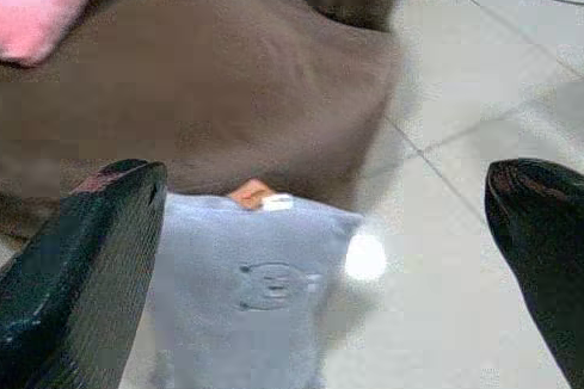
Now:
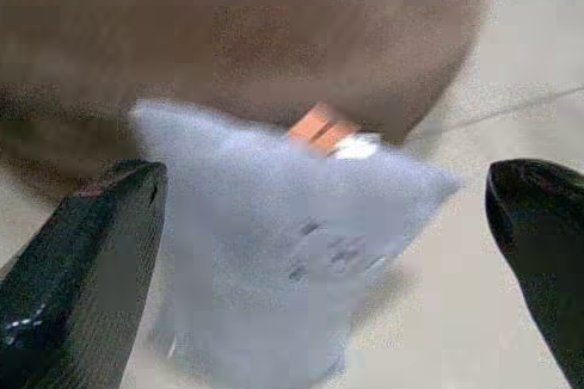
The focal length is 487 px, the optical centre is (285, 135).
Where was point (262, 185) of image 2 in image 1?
[206, 241]
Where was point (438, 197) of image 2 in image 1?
[347, 232]
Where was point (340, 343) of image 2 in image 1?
[309, 362]
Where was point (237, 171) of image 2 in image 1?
[186, 232]
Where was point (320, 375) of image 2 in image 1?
out of view
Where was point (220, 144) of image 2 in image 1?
[172, 214]
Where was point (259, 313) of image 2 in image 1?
[226, 342]
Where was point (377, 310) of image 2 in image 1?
[350, 332]
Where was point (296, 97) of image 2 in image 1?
[235, 166]
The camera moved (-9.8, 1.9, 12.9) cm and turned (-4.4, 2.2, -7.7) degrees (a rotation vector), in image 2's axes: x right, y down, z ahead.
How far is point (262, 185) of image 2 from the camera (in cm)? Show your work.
In image 1: (206, 241)
Lens distortion: small
Without the rotation = (206, 241) rotated by (4.4, -2.2, 7.7) degrees = (177, 190)
Disparity in x = 177 − 262 = -85 px
Pixels from centre = 177 − 285 = -108 px
Depth = (focal length × move right − pixels from centre × move ahead) / disparity = (487 × (-9.8) − (-108) × 12.9) / (-85) = (-4772.6 − (-1393.2)) / (-85) = -3379.4 / (-85) = 39.8 cm
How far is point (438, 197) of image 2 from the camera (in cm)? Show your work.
In image 1: (347, 232)
Lens distortion: small
Without the rotation = (347, 232) rotated by (4.4, -2.2, 7.7) degrees = (317, 199)
Disparity in x = 317 − 438 = -121 px
Pixels from centre = 317 − 285 = 32 px
Depth = (focal length × move right − pixels from centre × move ahead) / disparity = (487 × (-9.8) − 32 × 12.9) / (-121) = (-4772.6 − 412.8) / (-121) = -5185.4 / (-121) = 42.9 cm
